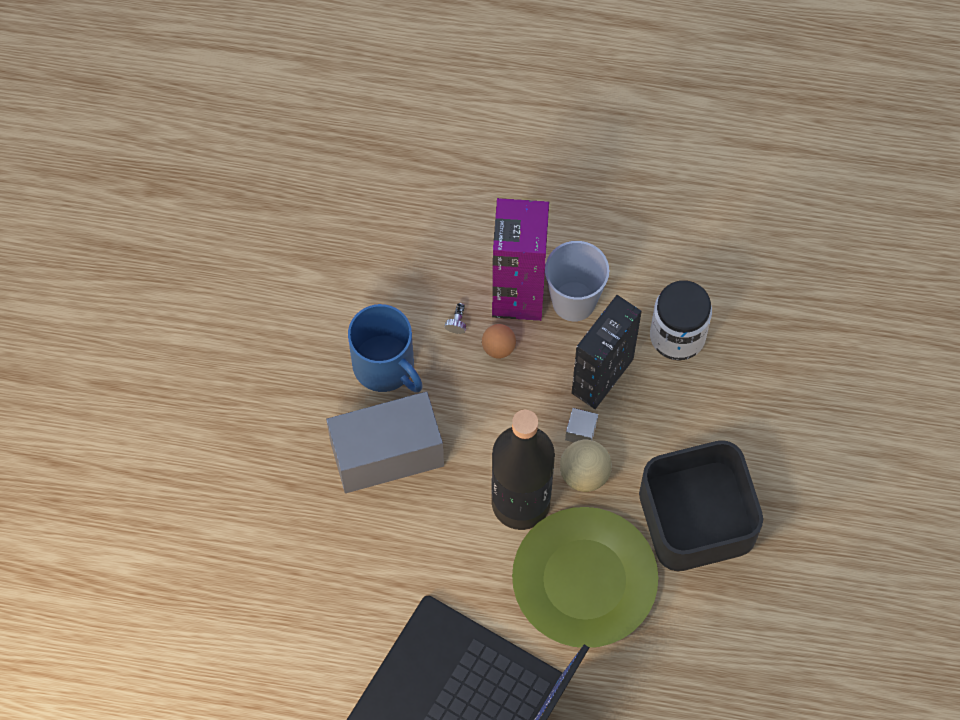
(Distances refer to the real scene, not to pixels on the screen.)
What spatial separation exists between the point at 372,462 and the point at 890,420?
2.239 ft

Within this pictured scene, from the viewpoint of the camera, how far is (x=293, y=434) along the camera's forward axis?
2.939 metres

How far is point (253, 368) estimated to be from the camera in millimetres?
2973

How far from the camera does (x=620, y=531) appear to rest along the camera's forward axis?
287.7 cm

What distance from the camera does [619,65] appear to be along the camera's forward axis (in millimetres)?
3139

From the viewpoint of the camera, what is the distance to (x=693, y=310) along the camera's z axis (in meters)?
2.886

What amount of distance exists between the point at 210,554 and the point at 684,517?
1.995 ft

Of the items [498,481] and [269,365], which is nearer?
[498,481]

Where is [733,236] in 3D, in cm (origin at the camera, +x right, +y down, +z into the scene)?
(34.2, -16.7, 304.3)

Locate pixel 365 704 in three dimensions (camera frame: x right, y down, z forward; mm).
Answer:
(-142, 427, 2796)

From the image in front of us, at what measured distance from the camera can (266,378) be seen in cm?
296.8

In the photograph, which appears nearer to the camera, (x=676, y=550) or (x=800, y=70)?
(x=676, y=550)

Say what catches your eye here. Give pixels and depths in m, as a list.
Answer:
- cube (581, 425): 2.907 m
- bolt (456, 321): 2.966 m

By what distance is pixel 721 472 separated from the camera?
2916 mm

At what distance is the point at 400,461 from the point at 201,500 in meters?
0.268

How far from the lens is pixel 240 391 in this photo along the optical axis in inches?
116.57

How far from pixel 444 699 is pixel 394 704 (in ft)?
0.204

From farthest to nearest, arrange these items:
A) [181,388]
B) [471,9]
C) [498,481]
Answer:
[471,9], [181,388], [498,481]
